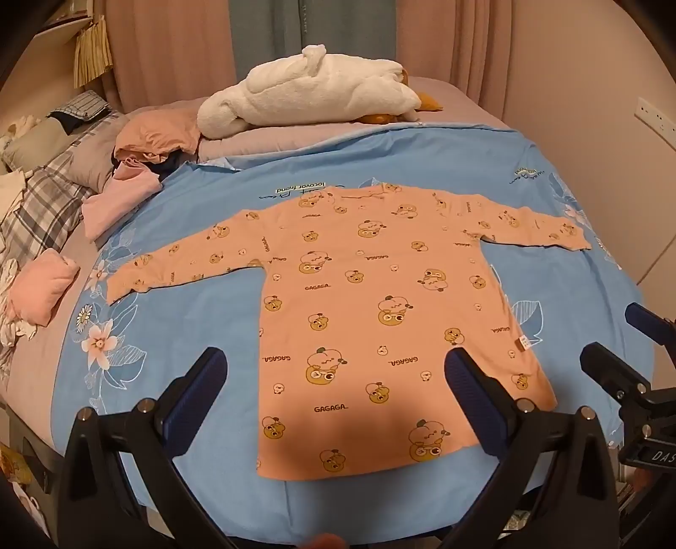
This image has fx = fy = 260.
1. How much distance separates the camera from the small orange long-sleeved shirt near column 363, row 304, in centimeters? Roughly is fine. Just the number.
34
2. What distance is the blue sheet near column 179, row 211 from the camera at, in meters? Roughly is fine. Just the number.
0.50
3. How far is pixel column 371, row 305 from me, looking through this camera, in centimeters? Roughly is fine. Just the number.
34
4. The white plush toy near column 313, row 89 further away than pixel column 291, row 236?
yep
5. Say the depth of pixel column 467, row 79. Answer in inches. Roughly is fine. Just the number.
40
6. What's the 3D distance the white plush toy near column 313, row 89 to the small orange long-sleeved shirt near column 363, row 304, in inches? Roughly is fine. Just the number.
20
